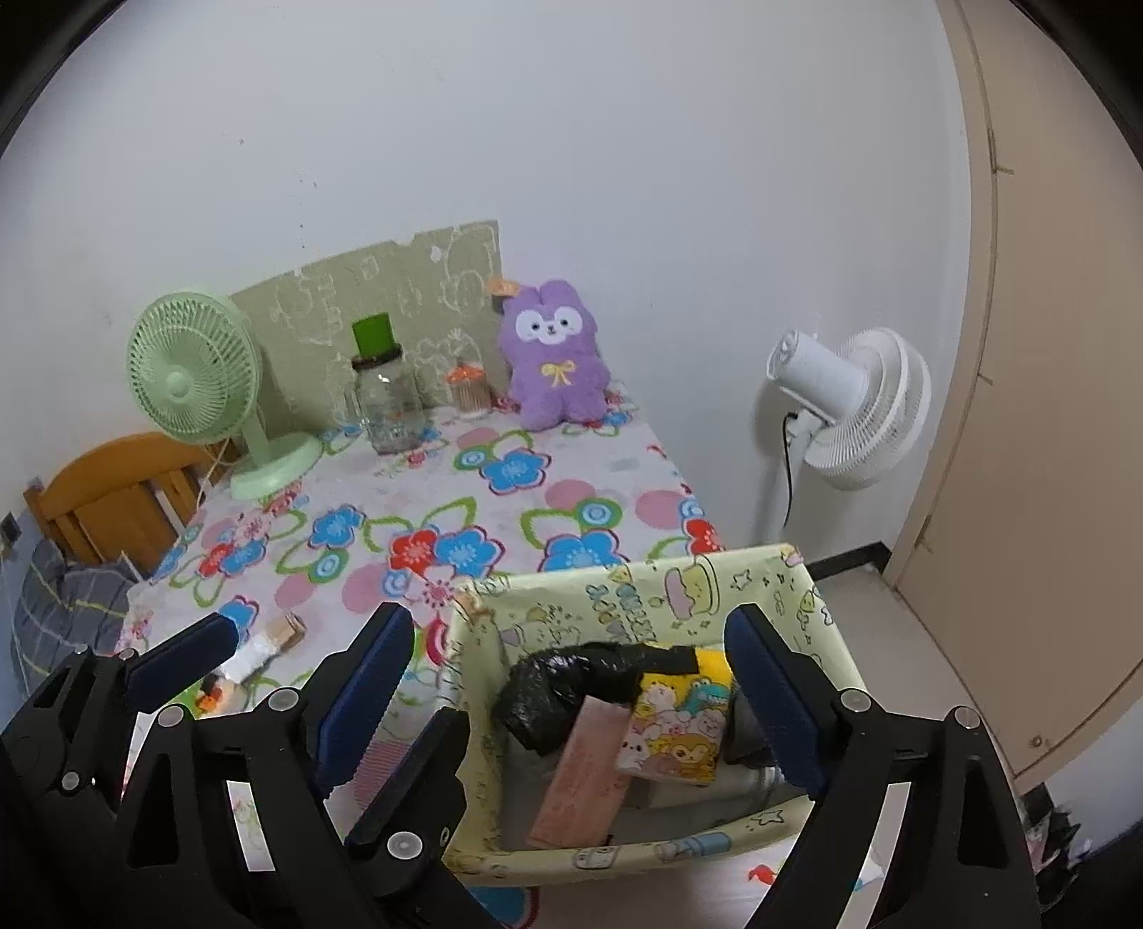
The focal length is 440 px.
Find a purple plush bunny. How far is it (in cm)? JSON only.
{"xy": [561, 379], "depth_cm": 55.5}
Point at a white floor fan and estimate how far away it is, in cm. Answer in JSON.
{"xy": [863, 394], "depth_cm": 56.2}
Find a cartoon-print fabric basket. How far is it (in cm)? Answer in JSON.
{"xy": [672, 601], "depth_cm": 24.3}
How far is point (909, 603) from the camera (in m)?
1.027
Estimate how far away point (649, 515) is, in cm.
42.0
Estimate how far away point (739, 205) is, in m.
0.567
